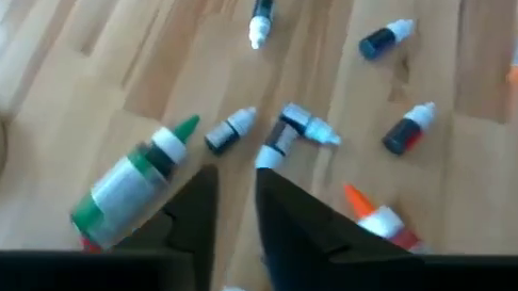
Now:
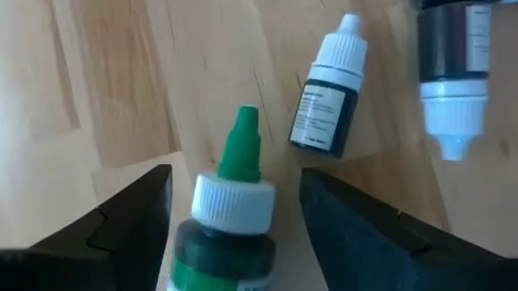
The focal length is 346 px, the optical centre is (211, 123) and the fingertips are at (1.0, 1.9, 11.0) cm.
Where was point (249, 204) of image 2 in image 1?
[175, 146]
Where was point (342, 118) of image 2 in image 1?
[228, 141]
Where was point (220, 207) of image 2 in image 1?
[165, 140]
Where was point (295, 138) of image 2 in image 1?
[207, 136]
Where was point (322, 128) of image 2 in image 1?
[219, 139]
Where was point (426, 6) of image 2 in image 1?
[279, 120]
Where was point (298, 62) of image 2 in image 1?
[228, 114]
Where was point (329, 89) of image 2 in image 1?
[230, 127]
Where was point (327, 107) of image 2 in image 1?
[225, 133]
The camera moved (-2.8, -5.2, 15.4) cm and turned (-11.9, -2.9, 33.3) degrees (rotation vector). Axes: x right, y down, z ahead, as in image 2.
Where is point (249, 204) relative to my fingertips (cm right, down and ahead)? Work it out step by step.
Match in image 1: (175, 146)
Lens distortion: small
With the camera's turn undone = (175, 146) rotated by (11.9, 2.9, -33.3) degrees = (190, 89)
Disparity in y = 89 - 204 = -115 px
Pixels from centre = 89 - 123 = -34 px
Depth = (focal length * move down - pixels from centre * move ahead) / disparity = (346 * (-5.2) - (-34) * 15.4) / (-115) = (-1799.2 - (-523.6)) / (-115) = -1275.6 / (-115) = 11.1 cm
Right of the camera = (x - centre x) * depth / focal length = (249 - 211) * 11.1 / 346 = 1.2 cm
Down from the camera = (y - centre y) * depth / focal length = (204 - 123) * 11.1 / 346 = 2.6 cm
Offset = (right, down, depth) - fingertips = (1.2, 2.6, 11.1) - (1.0, 1.9, 11.0) = (0.2, 0.7, 0.1) cm
Between the fingers? yes
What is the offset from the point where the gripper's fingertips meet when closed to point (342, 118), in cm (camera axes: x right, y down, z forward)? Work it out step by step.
Match in image 1: (228, 141)
Lens distortion: small
With the camera's turn undone = (228, 141) rotated by (11.9, 2.9, -33.3) degrees = (232, 55)
Disparity in x = 232 - 342 = -110 px
Pixels from centre = 232 - 211 = 21 px
Depth = (focal length * move right - pixels from centre * move ahead) / disparity = (346 * (-2.8) - 21 * 15.4) / (-110) = (-968.8 - 323.4) / (-110) = -1292.2 / (-110) = 11.7 cm
Right of the camera = (x - centre x) * depth / focal length = (342 - 211) * 11.7 / 346 = 4.4 cm
Down from the camera = (y - centre y) * depth / focal length = (118 - 123) * 11.7 / 346 = -0.2 cm
Offset = (right, down, depth) - fingertips = (4.4, -0.2, 11.7) - (1.0, 1.9, 11.0) = (3.4, -2.1, 0.7) cm
Between the fingers? maybe
